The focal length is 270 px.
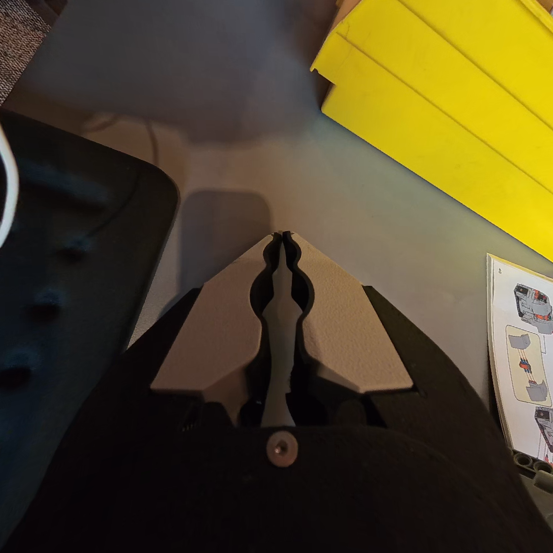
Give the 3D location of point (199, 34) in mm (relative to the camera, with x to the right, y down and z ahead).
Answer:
(-46, -147, 157)

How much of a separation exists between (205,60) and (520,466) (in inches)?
10.73

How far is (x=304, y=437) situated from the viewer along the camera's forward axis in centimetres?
5.4

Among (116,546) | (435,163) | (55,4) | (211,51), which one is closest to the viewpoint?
(116,546)

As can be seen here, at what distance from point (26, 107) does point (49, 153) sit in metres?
0.042

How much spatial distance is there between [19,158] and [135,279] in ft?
0.200

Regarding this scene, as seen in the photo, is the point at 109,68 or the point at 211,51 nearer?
the point at 109,68

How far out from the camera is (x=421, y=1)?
0.099 meters

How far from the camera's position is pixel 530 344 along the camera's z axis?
208mm

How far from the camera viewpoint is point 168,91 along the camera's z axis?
0.479 ft

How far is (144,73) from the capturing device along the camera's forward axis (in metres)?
0.143

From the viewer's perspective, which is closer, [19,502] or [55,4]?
[19,502]

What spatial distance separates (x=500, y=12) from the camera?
9.3cm

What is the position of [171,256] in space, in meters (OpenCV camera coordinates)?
(-0.052, -0.011, 0.136)

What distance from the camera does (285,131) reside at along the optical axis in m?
0.167

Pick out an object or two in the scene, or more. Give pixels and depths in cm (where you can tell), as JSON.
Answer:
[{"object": "bare grey table", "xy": [347, 200], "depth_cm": 17.5}, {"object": "instruction booklet", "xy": [543, 357], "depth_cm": 21.0}, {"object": "white cable", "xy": [6, 165]}]

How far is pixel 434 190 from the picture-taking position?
0.202 m
